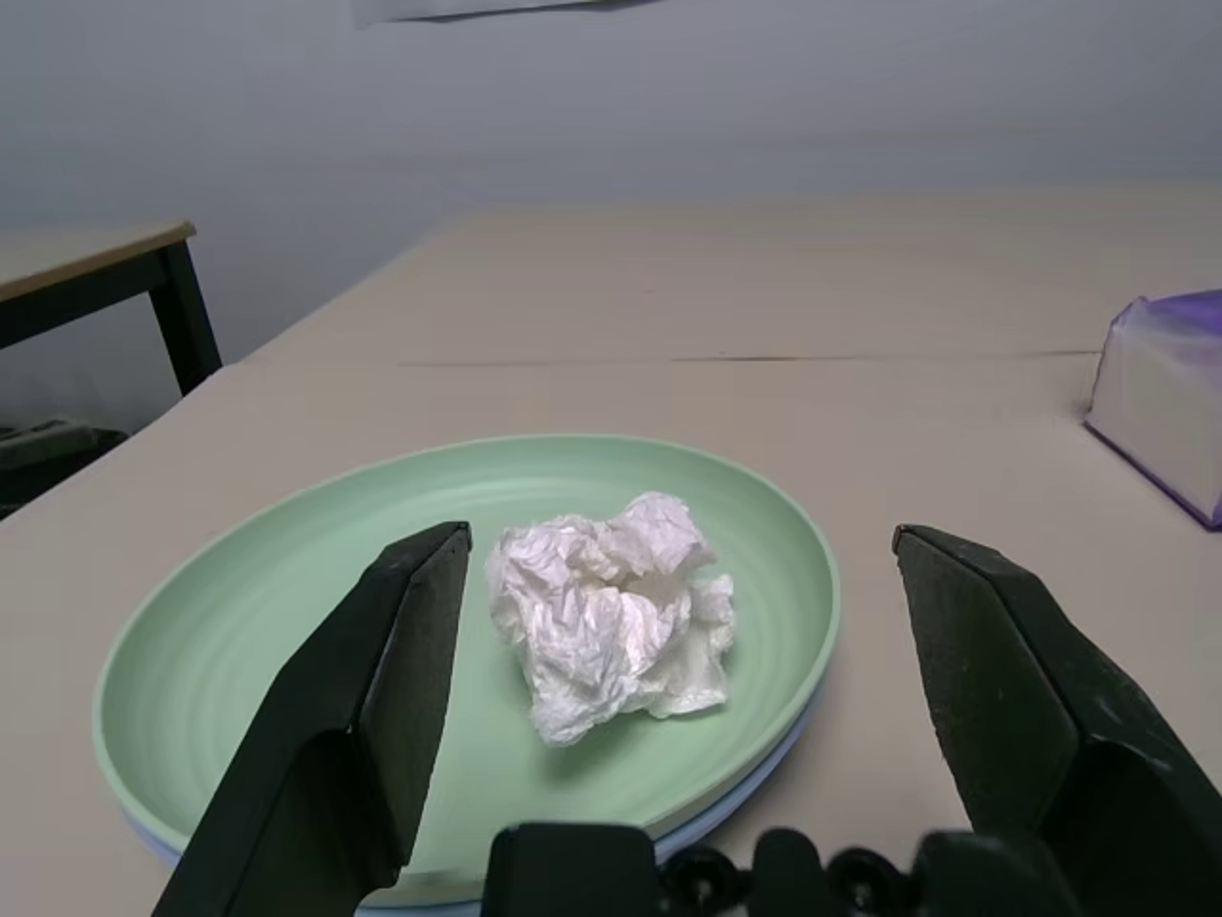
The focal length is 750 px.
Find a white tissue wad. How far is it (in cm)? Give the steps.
Position in the image: (604, 610)
Opposite edges: (591, 520), (640, 707)
Size in pixels = √((640 − 591)² + (707 − 520)²) = 193 px
Actual size ≈ 4.4 cm
Depth = focal length × actual size / size in pixels = 750 × 4.4 / 193 = 17.1 cm
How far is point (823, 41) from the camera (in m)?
1.16
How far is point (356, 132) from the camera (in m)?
1.30
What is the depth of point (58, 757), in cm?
19.9
